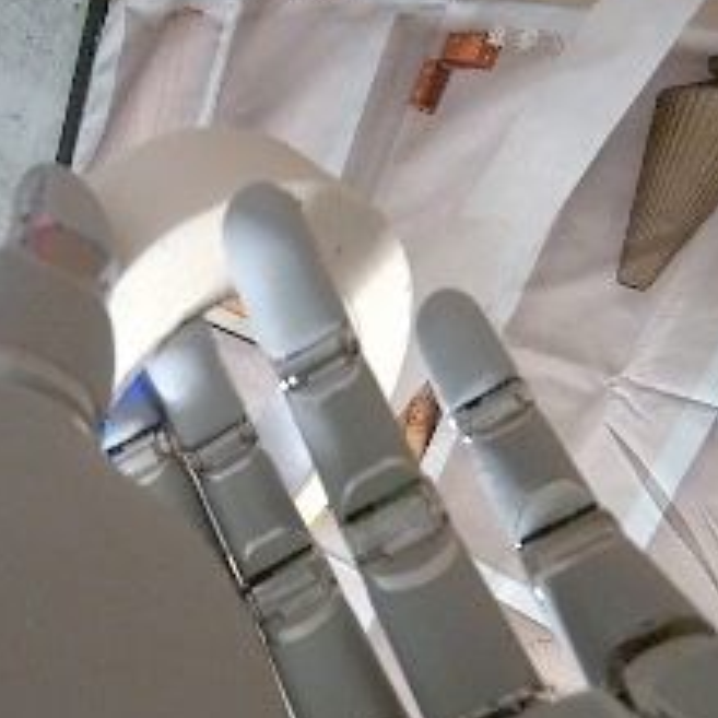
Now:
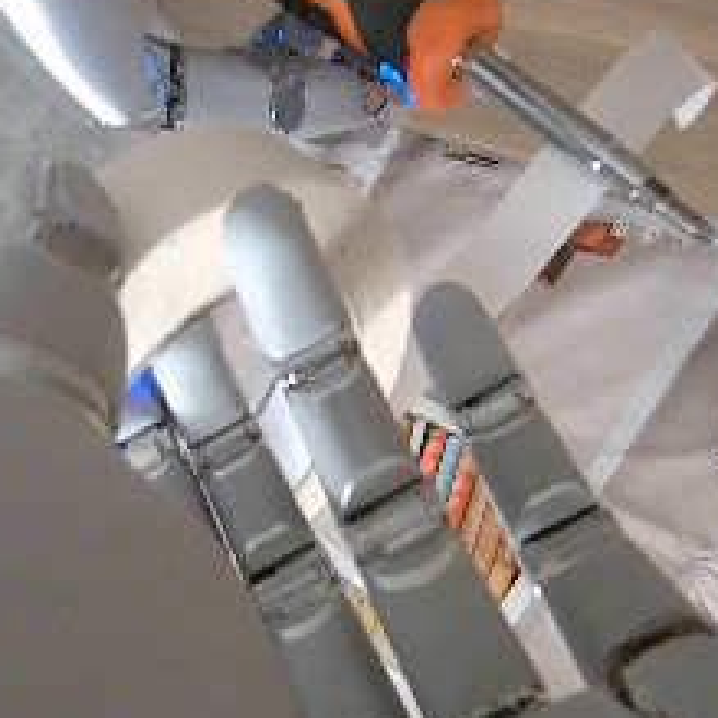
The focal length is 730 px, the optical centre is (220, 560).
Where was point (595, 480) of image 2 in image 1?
[497, 321]
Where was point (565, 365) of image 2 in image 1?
[453, 202]
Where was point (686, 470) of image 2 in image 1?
[586, 294]
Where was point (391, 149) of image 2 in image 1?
out of view
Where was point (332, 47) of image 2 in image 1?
out of view
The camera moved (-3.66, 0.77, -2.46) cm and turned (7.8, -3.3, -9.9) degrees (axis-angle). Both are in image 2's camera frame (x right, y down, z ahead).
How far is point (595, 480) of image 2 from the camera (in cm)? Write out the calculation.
Match in image 1: (497, 321)
Lens distortion: small, but non-square pixels can throw off triangulation
Depth by eye ≈ 57.0 cm
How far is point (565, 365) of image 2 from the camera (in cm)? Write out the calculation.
Match in image 1: (453, 202)
Lens distortion: small, but non-square pixels can throw off triangulation
Depth by eye ≈ 60.5 cm
